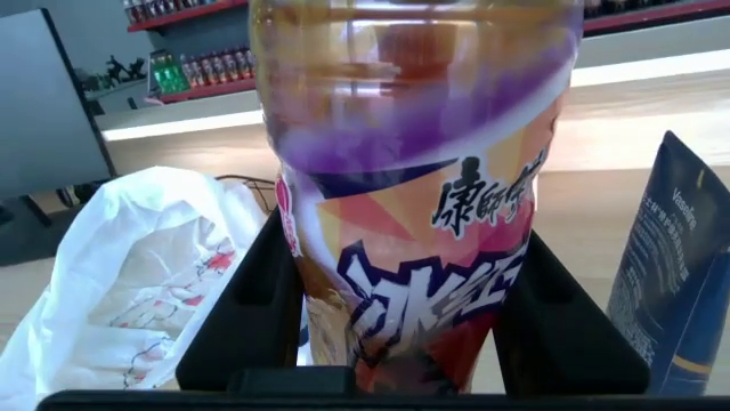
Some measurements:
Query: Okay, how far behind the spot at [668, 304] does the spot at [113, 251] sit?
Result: 35.4 cm.
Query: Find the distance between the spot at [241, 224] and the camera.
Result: Maybe 49.2 cm.
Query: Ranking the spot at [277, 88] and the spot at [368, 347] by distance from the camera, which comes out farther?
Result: The spot at [368, 347] is farther.
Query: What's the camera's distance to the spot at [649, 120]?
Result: It's about 42.9 cm away.
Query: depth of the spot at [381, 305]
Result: It's roughly 7.8 cm from the lens.
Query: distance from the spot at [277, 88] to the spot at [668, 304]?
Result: Approximately 20.4 cm.
